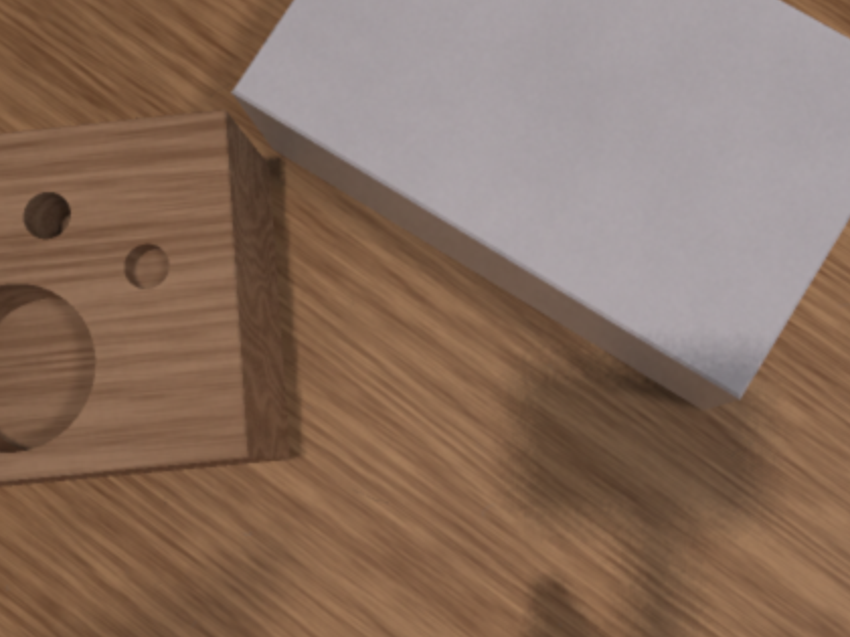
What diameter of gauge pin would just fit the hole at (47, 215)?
Roughly 1.2 cm.
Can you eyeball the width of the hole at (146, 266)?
Roughly 1.1 cm.
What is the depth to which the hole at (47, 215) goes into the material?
Roughly 1.5 cm.
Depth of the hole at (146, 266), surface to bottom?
Roughly 0.5 cm.
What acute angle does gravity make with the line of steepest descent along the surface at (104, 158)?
Roughly 90°.
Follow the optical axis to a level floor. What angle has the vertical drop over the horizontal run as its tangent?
Roughly 78°.
